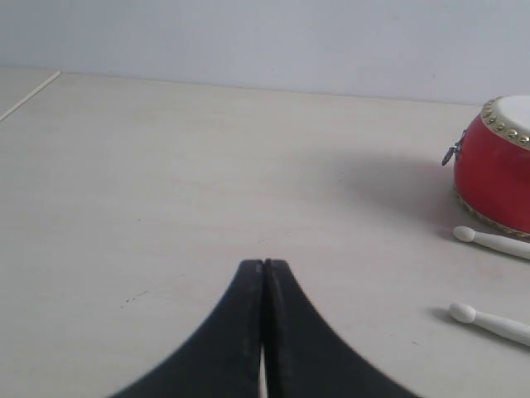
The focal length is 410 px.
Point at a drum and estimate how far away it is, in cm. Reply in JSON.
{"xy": [492, 149], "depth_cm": 38.7}
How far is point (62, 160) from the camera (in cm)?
48.1
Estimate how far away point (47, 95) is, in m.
0.62
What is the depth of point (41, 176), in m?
0.46
